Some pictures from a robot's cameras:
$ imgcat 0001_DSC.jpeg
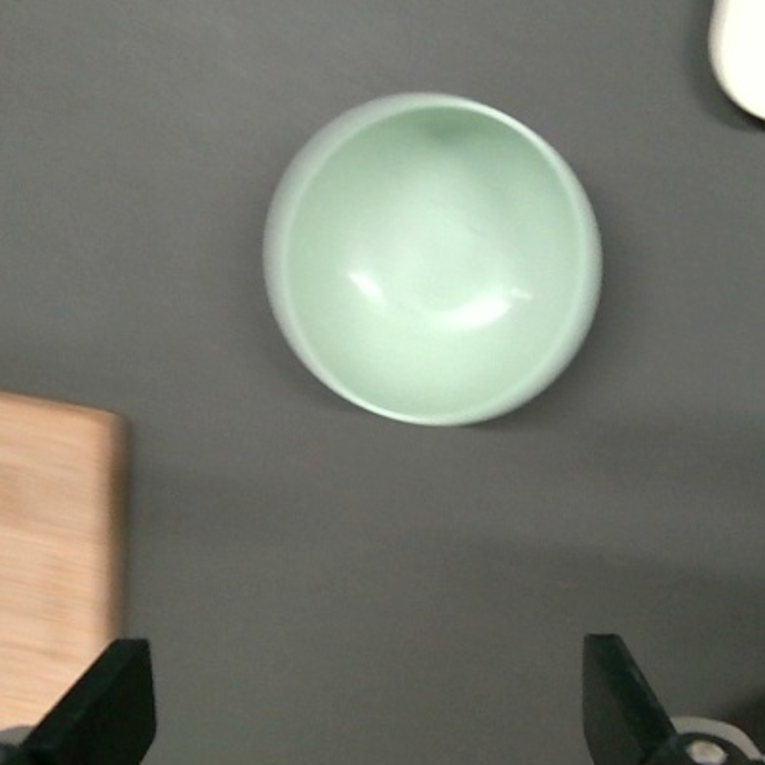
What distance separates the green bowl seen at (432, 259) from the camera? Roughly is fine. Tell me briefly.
Roughly 14 inches.
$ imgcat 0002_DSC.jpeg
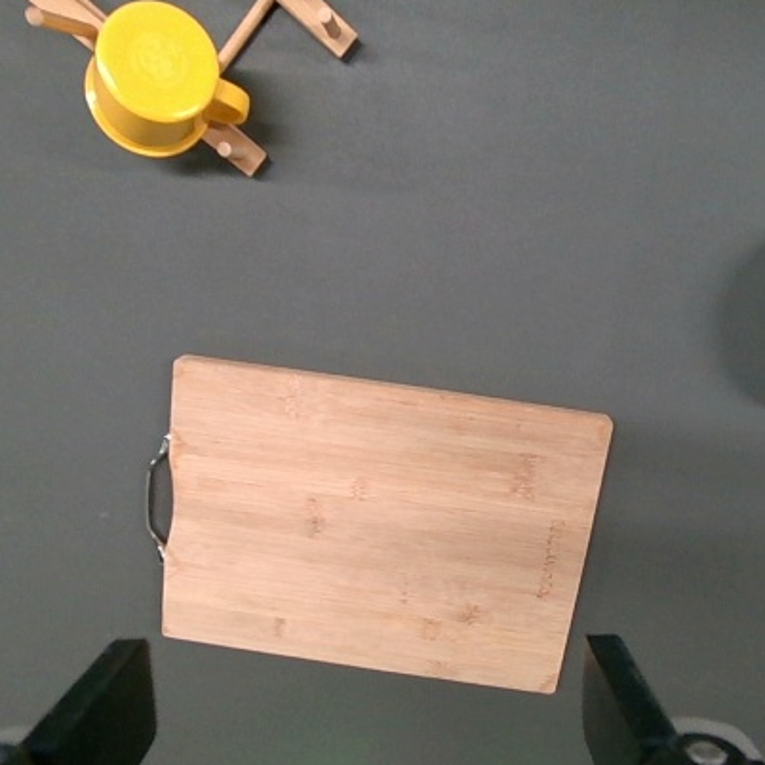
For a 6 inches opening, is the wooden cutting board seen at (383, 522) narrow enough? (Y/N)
N.
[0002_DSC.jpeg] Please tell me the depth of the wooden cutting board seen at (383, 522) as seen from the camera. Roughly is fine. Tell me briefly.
Somewhere near 23 inches.
